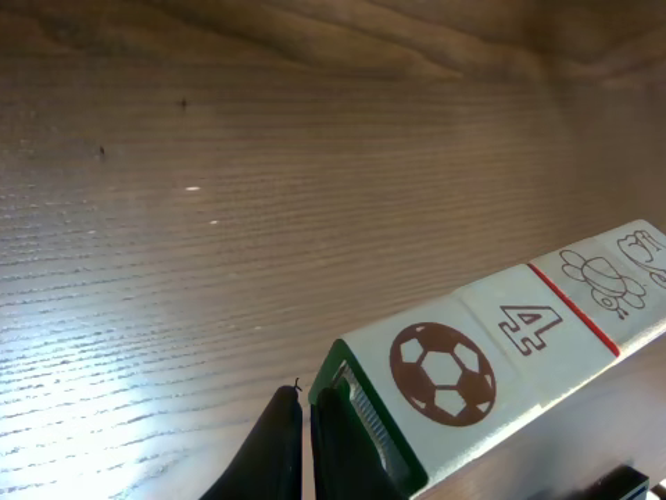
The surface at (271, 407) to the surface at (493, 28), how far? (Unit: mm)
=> approx. 268 millimeters
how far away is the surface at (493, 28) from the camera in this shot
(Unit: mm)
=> approx. 269 millimeters
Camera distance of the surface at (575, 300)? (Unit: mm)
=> approx. 109 millimeters
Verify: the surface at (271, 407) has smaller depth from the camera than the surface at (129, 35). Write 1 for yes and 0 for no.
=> 1
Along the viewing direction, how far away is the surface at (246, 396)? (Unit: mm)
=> approx. 229 millimeters
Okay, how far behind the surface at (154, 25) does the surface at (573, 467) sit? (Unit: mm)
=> approx. 270 millimeters
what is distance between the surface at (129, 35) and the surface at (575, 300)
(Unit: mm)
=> approx. 176 millimeters
